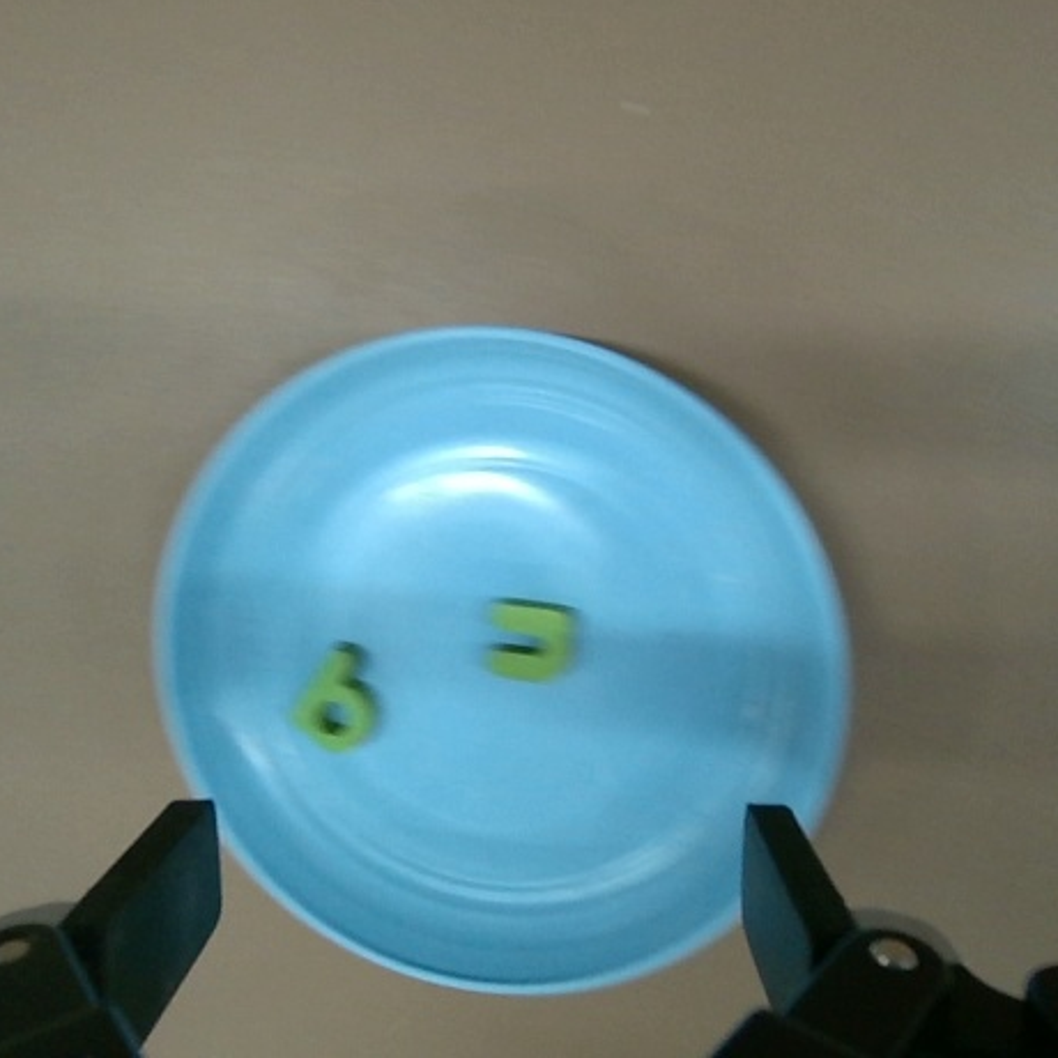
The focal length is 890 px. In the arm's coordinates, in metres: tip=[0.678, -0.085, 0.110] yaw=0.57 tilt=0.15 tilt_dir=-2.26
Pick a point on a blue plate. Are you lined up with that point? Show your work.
Blue plate: pixel (599, 872)
Spot straight below the gripper: (552, 677)
Offset right in the image ≈ 0.014 m
Offset up in the image ≈ -0.062 m
Image right, in the arm's axes = (cos(yaw), sin(yaw)) = (cos(0.57), sin(0.57)) = (0.842, 0.540)
Image up, in the arm's axes = (-sin(yaw), cos(yaw)) = (-0.540, 0.842)
Move = offset right × image right + offset up × image up = 0.014 × (0.842, 0.540) + (-0.062) × (-0.540, 0.842) = (0.045, -0.045) m
Goal = tip + move = (0.678, -0.085) + (0.045, -0.045) = (0.723, -0.130) m
Length of the move = √(0.045² + (-0.045)²) = 0.064 m
Lined up (within 0.02 m)? 0.064 ≥ 0.02, so no
